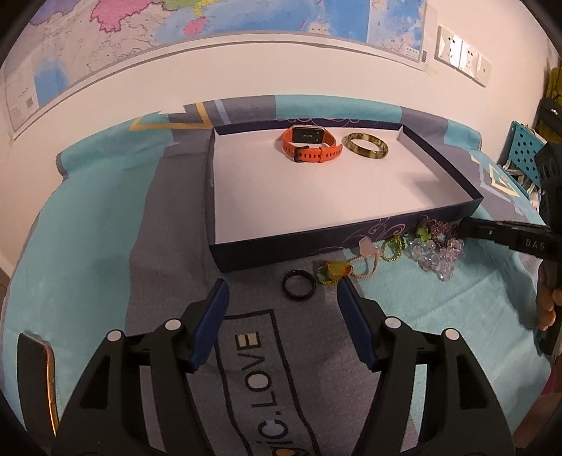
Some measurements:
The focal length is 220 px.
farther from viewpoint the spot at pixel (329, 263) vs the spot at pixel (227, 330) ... The spot at pixel (329, 263).
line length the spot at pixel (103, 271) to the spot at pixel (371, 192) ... 26.3 cm.
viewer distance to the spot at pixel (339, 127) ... 27.6 cm.
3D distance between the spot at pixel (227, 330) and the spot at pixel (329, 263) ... 8.0 cm.
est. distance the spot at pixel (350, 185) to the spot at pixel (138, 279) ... 21.1 cm.
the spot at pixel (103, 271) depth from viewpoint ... 13.2 cm.
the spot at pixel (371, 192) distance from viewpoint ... 20.7 cm.
